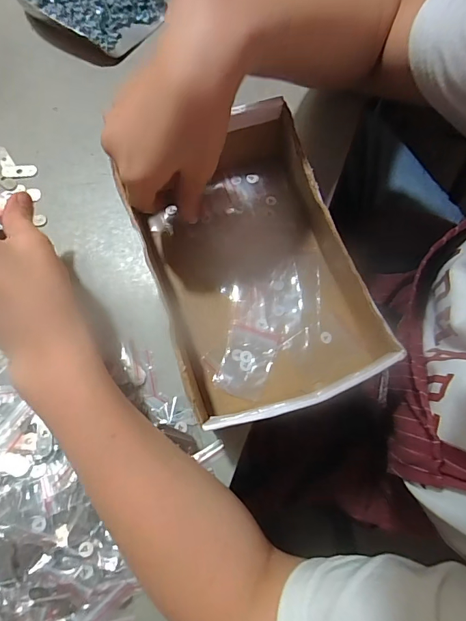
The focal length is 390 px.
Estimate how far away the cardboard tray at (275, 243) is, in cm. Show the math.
Edge pixels: (237, 106), (367, 380)
Actual size ≈ 25.0 cm
Apparent size = √((367 - 237)² + (380 - 106)²) = 303 px
Distance from the camera = focal length · actual size / apparent size = 390 · 25.0 / 303 = 32.2 cm
